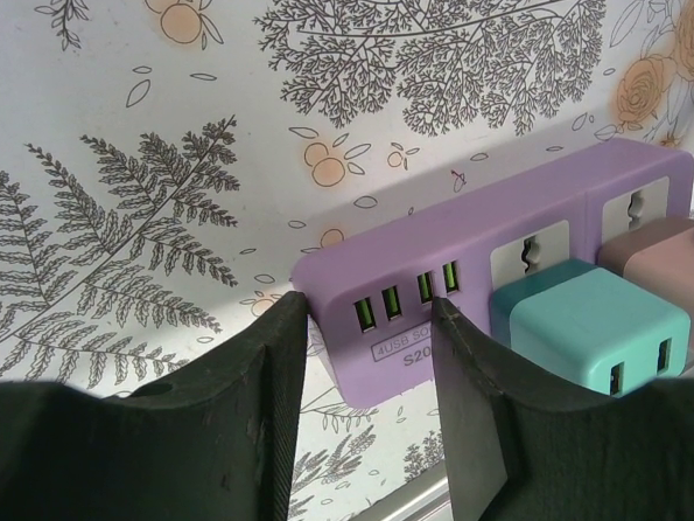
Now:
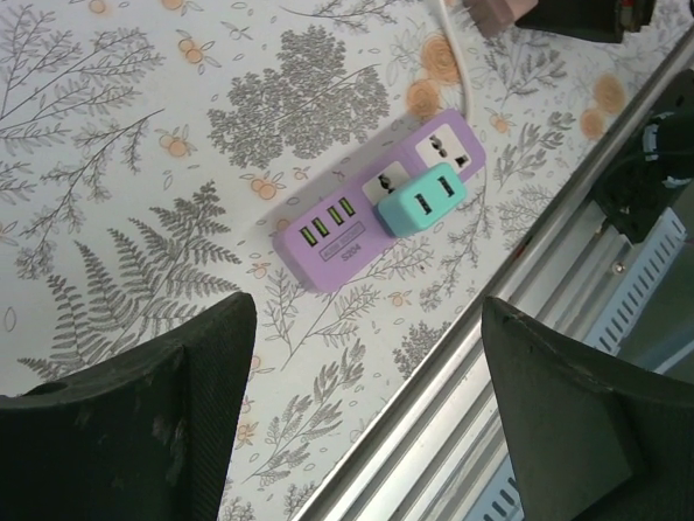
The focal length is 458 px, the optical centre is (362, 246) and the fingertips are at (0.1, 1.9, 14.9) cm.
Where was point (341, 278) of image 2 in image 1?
[387, 392]
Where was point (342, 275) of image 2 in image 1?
[391, 386]
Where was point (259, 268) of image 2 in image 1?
[264, 300]
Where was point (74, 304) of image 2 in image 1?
out of view
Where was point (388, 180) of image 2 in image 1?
[536, 246]
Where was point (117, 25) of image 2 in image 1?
out of view
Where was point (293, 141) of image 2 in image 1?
[412, 91]
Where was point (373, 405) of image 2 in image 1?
[352, 505]
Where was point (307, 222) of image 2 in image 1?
[375, 285]
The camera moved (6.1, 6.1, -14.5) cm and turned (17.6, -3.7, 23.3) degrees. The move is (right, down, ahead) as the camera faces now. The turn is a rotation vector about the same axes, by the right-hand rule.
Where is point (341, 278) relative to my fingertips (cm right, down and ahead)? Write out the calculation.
Match in image 1: (387, 392)
Lens distortion: small
With the camera's turn undone = (387, 392) rotated by (-17.6, 3.7, -23.3) degrees = (520, 534)
Parallax in y = 534 − 278 = 256 px
Pixels from centre = 534 − 246 = 288 px
Depth = (focal length × move down − pixels from centre × move ahead) / parallax = (458 × 6.1 − 288 × (-14.5)) / 256 = (2793.8 − (-4176)) / 256 = 6969.8 / 256 = 27.2 cm
Right of the camera = (x − centre x) × depth / focal length = (341 − 362) × 27.2 / 458 = -1.2 cm
Down from the camera = (y − centre y) × depth / focal length = (278 − 246) × 27.2 / 458 = 1.9 cm
Offset = (right, down, depth) − fingertips = (-1.2, 1.9, 27.2) − (0.1, 1.9, 14.9) = (-1.3, 0.0, 12.3) cm
Between the fingers? no
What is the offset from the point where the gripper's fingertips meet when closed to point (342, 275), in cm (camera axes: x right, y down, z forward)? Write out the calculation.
Match in image 1: (391, 386)
Lens distortion: small
With the camera's turn undone = (391, 386) rotated by (-17.6, 3.7, -23.3) degrees = (520, 525)
Parallax in y = 525 − 275 = 250 px
Pixels from centre = 525 − 246 = 279 px
Depth = (focal length × move down − pixels from centre × move ahead) / parallax = (458 × 6.1 − 279 × (-14.5)) / 250 = (2793.8 − (-4045.5)) / 250 = 6839.3 / 250 = 27.4 cm
Right of the camera = (x − centre x) × depth / focal length = (342 − 362) × 27.4 / 458 = -1.2 cm
Down from the camera = (y − centre y) × depth / focal length = (275 − 246) × 27.4 / 458 = 1.7 cm
Offset = (right, down, depth) − fingertips = (-1.2, 1.7, 27.4) − (0.1, 1.9, 14.9) = (-1.3, -0.2, 12.5) cm
Between the fingers? no
